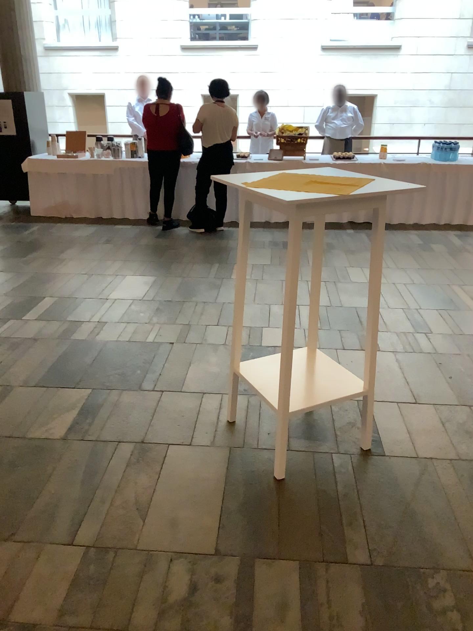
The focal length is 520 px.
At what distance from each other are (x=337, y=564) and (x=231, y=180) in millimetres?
1479

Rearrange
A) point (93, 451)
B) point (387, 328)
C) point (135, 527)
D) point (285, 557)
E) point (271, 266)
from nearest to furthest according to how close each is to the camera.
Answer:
point (285, 557)
point (135, 527)
point (93, 451)
point (387, 328)
point (271, 266)

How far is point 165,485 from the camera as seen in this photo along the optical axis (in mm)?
2166

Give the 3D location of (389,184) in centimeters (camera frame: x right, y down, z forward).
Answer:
(59, -50, 203)

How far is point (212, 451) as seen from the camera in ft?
7.82

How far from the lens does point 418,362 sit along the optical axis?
10.3 ft

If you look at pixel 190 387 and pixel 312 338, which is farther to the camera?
pixel 190 387

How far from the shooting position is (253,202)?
1961 millimetres

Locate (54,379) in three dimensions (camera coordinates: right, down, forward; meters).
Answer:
(-1.03, 0.37, 2.95)

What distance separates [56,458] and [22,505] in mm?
286

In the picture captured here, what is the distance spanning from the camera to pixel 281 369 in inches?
80.3

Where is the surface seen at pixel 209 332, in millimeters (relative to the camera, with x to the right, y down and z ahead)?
(-191, 130, 3557)

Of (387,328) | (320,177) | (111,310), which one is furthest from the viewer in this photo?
(111,310)

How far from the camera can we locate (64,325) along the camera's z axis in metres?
3.66

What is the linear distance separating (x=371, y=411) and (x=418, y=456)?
33cm

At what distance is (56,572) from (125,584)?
248 millimetres

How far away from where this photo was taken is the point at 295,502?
6.81ft

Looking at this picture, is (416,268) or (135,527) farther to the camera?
(416,268)

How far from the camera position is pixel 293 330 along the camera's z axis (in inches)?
85.0

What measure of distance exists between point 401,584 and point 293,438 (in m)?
0.84

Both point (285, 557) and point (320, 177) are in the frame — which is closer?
point (285, 557)

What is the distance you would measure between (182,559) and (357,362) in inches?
73.6

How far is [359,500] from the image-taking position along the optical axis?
2092mm
